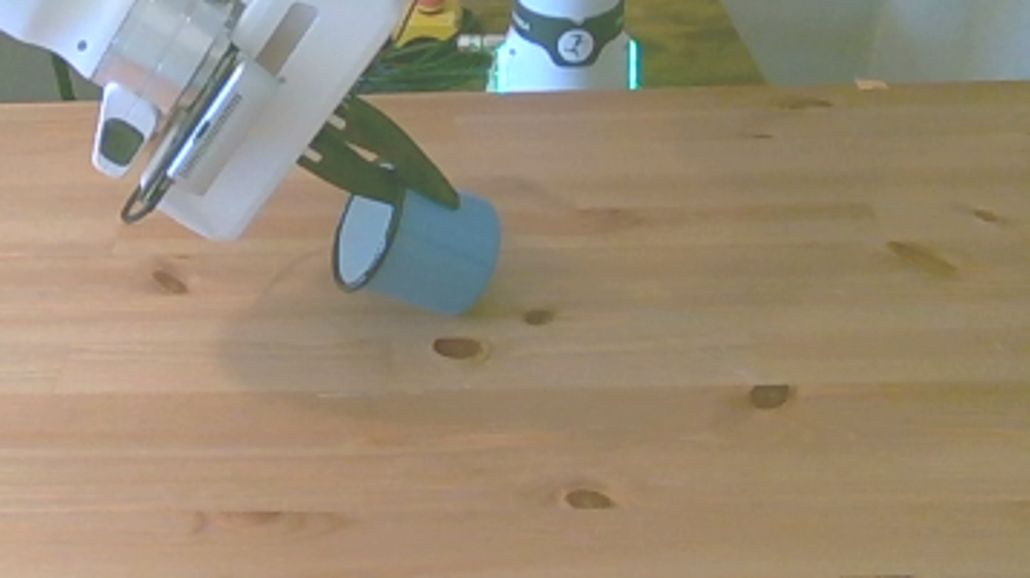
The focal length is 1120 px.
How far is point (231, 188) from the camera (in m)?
0.670
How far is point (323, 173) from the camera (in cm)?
67.0
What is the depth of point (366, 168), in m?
0.669
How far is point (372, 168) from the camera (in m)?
0.673
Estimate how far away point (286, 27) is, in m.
0.613
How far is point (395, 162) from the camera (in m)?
0.664
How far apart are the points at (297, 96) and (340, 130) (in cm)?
3.6
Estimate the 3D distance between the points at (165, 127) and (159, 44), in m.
0.062
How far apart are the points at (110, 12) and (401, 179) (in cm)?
19.5
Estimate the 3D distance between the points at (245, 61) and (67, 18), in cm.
9.8
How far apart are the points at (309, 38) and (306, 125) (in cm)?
5.5
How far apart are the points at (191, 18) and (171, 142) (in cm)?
8.0
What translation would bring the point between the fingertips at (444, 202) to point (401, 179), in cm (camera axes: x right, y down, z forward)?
-2.7, -1.4, -2.1
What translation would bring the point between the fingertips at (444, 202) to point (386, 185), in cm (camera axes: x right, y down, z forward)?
-3.5, -1.1, -1.8
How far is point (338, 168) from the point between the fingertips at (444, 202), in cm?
7.2
